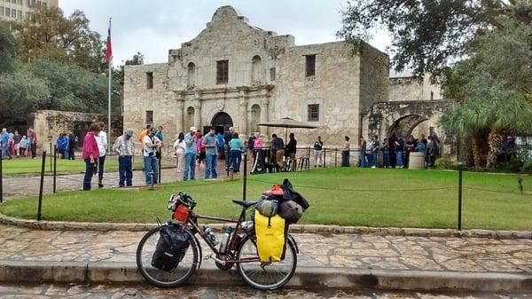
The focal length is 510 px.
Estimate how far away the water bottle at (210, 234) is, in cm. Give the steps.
Edge pixels: (203, 226), (217, 244)
Physical size ≈ 24.4 cm
Size in the image = √((217 − 203)² + (244 − 226)²) = 23 px
Depth = focal length × physical size / size in the image = 510 × 24.4 / 23 = 541.0 cm
